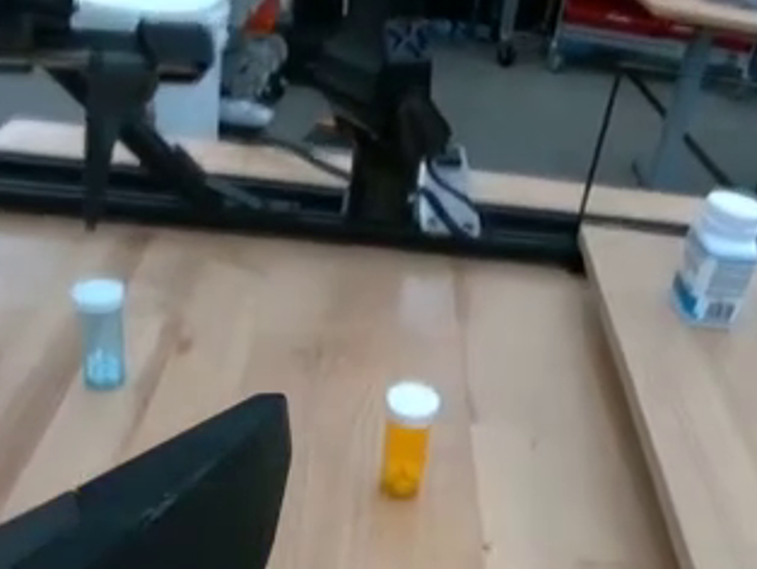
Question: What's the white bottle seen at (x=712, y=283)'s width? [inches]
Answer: That'd be about 1.7 inches.

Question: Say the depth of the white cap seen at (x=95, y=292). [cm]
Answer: The depth is 42.6 centimeters.

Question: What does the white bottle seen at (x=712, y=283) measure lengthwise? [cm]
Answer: Roughly 9.0 centimeters at its longest.

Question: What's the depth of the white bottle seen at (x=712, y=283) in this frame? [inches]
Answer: That's 20.0 inches.

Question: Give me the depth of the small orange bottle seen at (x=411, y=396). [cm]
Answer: Estimated at 39.4 centimeters.

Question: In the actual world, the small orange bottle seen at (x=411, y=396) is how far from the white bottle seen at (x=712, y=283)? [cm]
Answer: Approximately 22.7 centimeters.

